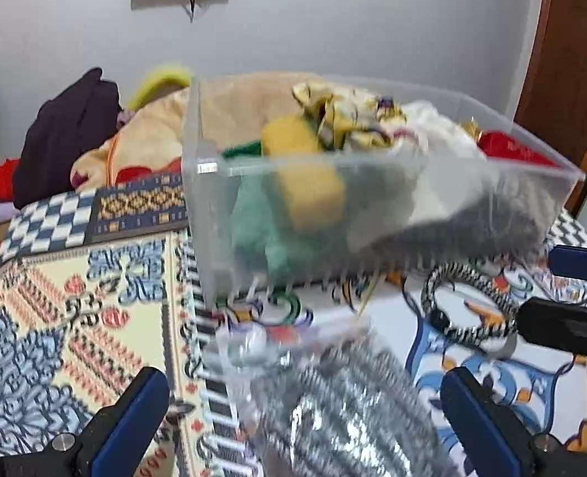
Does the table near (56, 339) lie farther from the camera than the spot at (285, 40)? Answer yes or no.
no

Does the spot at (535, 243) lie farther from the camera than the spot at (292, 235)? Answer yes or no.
yes

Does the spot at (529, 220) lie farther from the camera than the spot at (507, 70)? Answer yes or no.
no

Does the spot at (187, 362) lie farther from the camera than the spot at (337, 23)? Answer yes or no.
no

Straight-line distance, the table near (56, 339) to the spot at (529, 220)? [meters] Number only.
0.299

